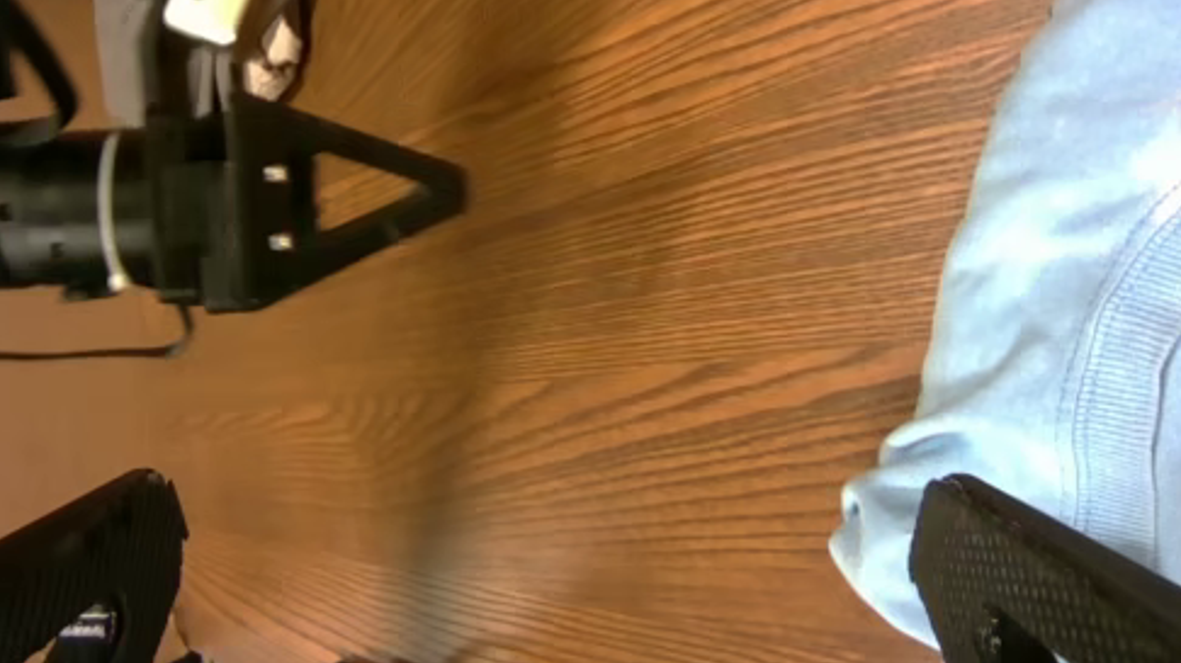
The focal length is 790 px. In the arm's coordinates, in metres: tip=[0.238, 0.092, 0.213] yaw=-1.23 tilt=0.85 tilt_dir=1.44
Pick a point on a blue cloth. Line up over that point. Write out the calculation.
Blue cloth: pixel (1128, 372)
Spot straight below the gripper: (1005, 314)
Gap right in the picture ≈ 0.030 m
Gap up in the picture ≈ -0.010 m
Picture right, in the arm's axes = (cos(yaw), sin(yaw)) = (cos(-1.23), sin(-1.23)) = (0.334, -0.942)
Picture up, in the arm's axes = (-sin(yaw), cos(yaw)) = (0.942, 0.334)
Move = gap right × picture right + gap up × picture up = 0.030 × (0.334, -0.942) + (-0.010) × (0.942, 0.334) = (0.001, -0.032) m
Goal = tip + move = (0.238, 0.092) + (0.001, -0.032) = (0.239, 0.060) m
Distance to move = √(0.001² + (-0.032)²) = 0.032 m
Lined up before the move (within 0.02 m)? 0.032 ≥ 0.02, so no
